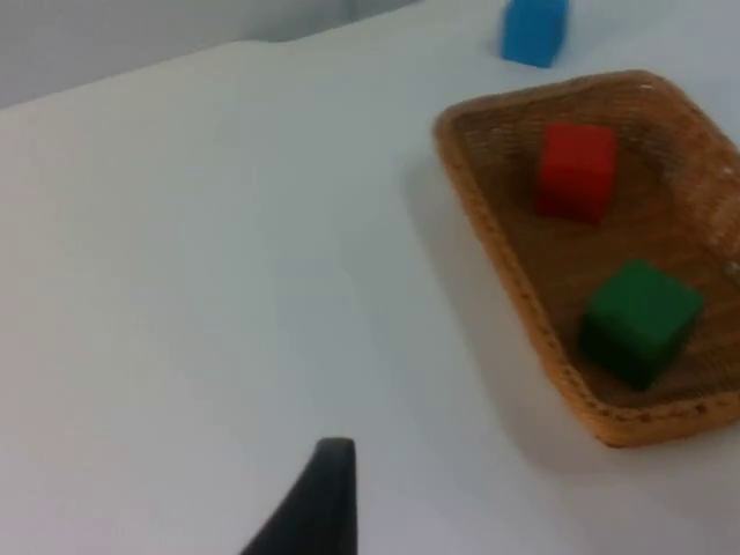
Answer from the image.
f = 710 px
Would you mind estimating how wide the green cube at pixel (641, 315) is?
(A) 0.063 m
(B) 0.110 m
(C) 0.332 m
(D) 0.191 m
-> A
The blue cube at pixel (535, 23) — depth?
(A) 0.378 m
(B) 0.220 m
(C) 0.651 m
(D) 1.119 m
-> C
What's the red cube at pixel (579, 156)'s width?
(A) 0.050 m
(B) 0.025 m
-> A
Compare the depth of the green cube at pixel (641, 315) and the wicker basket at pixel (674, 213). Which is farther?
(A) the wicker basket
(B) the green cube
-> A
